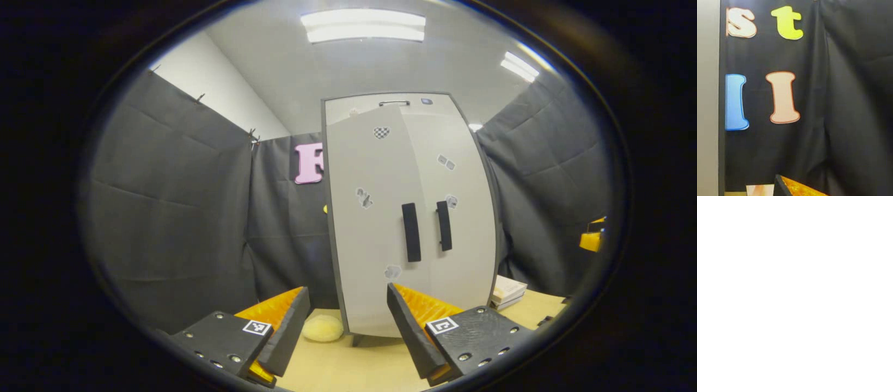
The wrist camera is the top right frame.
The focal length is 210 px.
How far is pixel (x=807, y=65) from where the picture was taken? I need it in centimetres.
The depth is 118.7 cm.

What is the Euclidean distance between pixel (x=830, y=70) and pixel (x=857, y=96)? I need it in centimetres.
roughly 27.1 cm

how far away is pixel (x=830, y=70) from the camera in this shot
I need it in centimetres.
117.5 cm.

Work out how far pixel (x=884, y=135) is from the camera's viewpoint. I need it in centimetres.
The camera is 83.8 cm from pixel (x=884, y=135).

Can you tell me which is farther away, pixel (x=857, y=96) or pixel (x=720, y=58)?
Pixel (x=857, y=96) is further.

